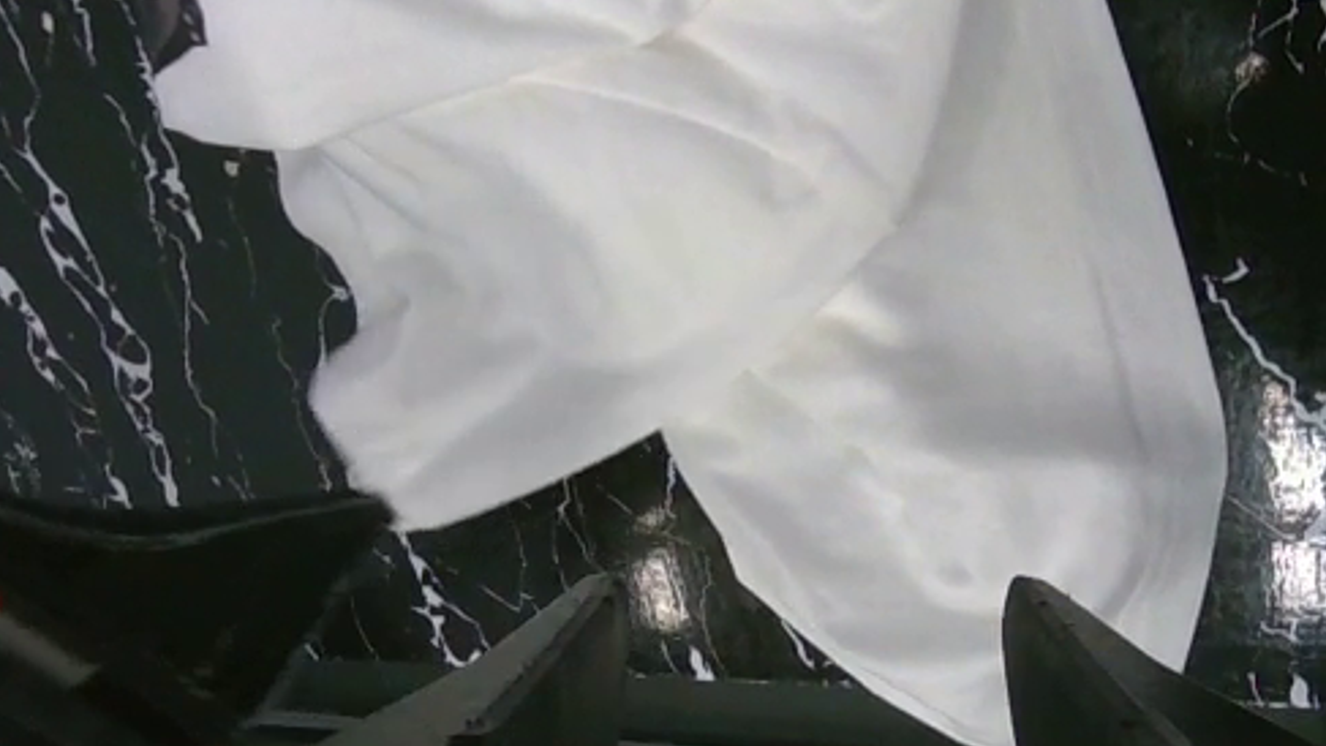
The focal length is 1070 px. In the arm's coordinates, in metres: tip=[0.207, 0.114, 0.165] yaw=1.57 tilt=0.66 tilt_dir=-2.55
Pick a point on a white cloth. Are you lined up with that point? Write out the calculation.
White cloth: at (701, 121)
Going straight down, the gripper lands at: (1044, 364)
Offset right in the image ≈ -0.089 m
Offset up in the image ≈ 0.061 m
Image right, in the arm's axes = (cos(yaw), sin(yaw)) = (cos(1.57), sin(1.57)) = (0.001, 1.000)
Image up, in the arm's axes = (-sin(yaw), cos(yaw)) = (-1.000, 0.001)
Move = offset right × image right + offset up × image up = -0.089 × (0.001, 1.000) + 0.061 × (-1.000, 0.001) = (-0.061, -0.089) m
New position = tip + move = (0.207, 0.114) + (-0.061, -0.089) = (0.146, 0.025) m
Distance to move = √((-0.061)² + (-0.089)²) = 0.108 m
Lined up (within 0.02 m)? 0.108 ≥ 0.02, so no
